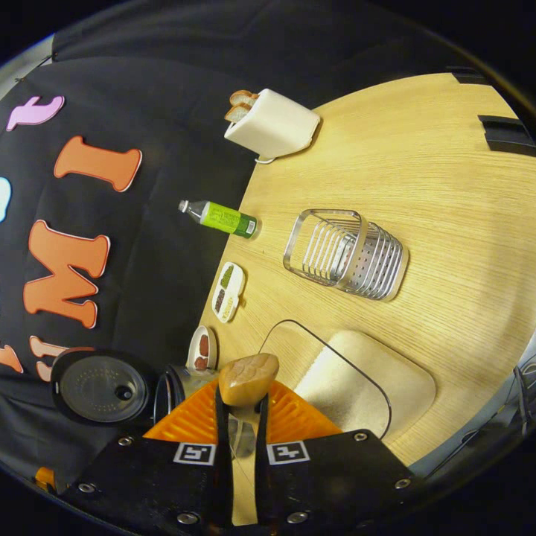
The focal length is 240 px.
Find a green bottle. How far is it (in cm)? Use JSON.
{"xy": [222, 218], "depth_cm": 53.5}
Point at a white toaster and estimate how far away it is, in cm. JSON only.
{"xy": [274, 123], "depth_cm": 38.0}
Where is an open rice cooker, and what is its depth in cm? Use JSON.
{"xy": [177, 383], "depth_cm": 35.2}
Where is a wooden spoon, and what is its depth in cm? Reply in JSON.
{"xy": [248, 378], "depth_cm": 10.7}
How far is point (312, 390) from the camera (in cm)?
24.4
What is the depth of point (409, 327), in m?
0.187
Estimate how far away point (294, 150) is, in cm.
44.6
